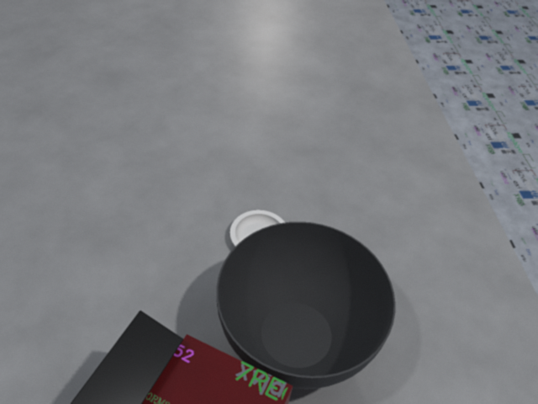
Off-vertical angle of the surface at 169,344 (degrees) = 71
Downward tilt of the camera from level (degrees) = 48
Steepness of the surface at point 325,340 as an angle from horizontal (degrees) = 0
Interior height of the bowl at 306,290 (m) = 0.07
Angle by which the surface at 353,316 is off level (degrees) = 48
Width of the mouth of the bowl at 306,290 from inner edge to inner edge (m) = 0.13
